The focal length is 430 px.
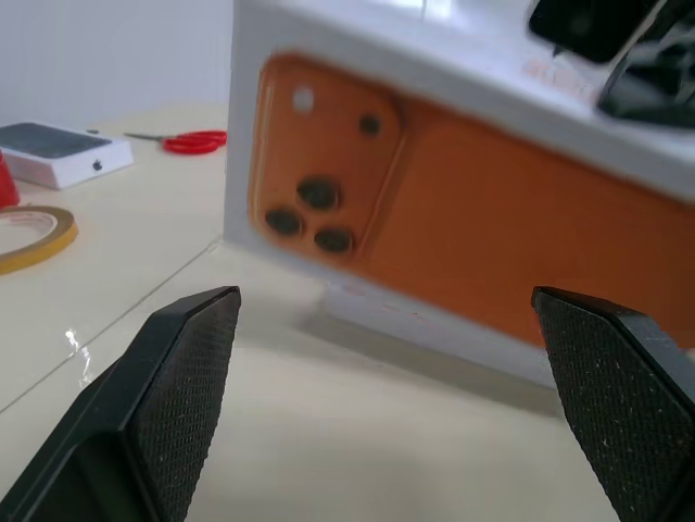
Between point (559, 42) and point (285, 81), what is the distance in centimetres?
12.4

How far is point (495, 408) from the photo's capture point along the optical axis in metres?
0.21

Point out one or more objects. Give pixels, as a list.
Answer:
- phone [433, 219]

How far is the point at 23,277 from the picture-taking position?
31.7 centimetres

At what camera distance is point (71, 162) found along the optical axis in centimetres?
47.4

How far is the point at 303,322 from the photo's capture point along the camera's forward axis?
0.28 meters

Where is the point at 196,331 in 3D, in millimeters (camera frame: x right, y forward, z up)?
(-27, 76, -12)

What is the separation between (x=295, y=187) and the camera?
0.17 meters

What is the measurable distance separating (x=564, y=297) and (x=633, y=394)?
0.092ft

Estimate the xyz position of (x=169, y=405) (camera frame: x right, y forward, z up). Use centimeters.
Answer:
(-2.7, 6.5, -2.2)

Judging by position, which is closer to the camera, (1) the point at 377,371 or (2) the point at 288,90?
(2) the point at 288,90

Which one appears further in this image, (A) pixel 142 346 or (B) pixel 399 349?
(B) pixel 399 349

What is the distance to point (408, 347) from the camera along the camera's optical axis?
25.7 cm

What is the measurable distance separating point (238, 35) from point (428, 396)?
7.26 inches

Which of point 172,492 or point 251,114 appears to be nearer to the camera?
point 172,492

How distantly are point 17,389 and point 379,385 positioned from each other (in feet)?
0.63

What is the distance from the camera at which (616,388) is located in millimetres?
71

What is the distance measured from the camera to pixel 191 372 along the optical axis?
0.07 m
